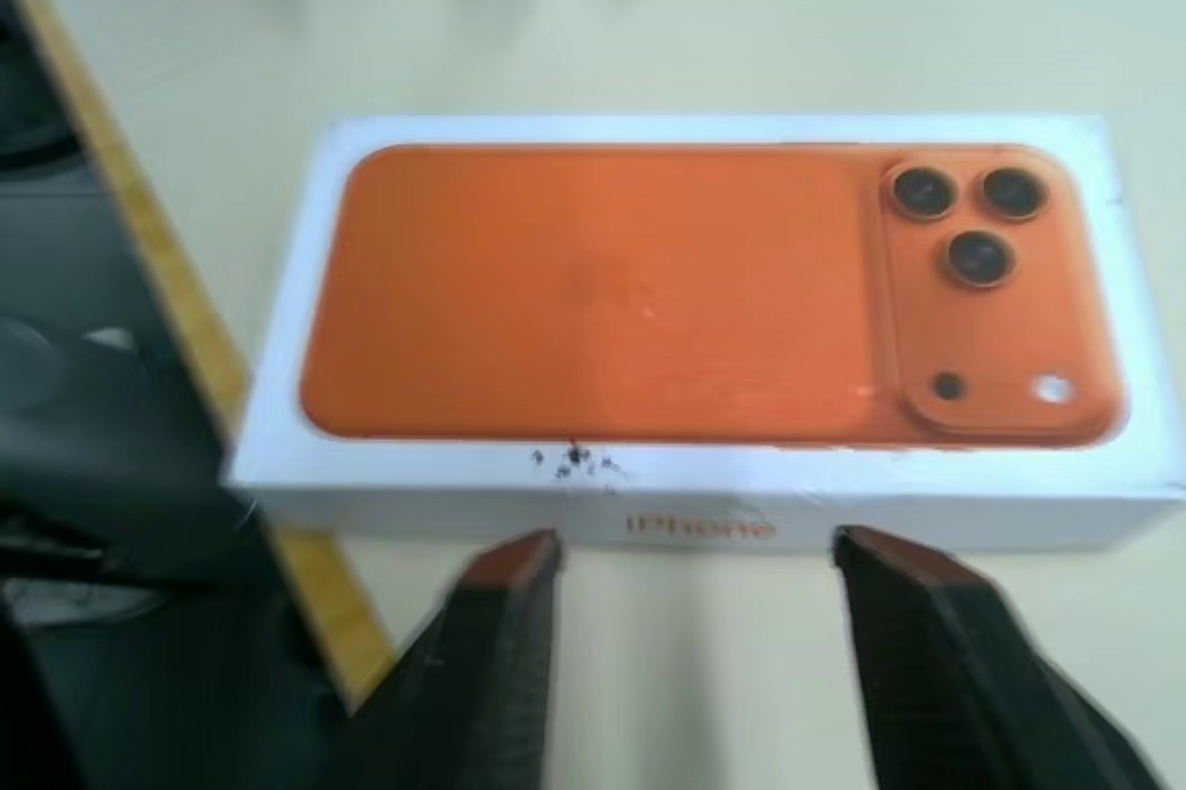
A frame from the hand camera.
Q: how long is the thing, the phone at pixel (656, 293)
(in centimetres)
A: That's around 15.1 centimetres.
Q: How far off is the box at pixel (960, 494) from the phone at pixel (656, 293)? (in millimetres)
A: Best guess: 66 millimetres.
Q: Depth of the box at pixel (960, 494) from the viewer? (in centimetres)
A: Its depth is about 13.9 centimetres.
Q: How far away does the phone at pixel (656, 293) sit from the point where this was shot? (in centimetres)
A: Around 15.5 centimetres.
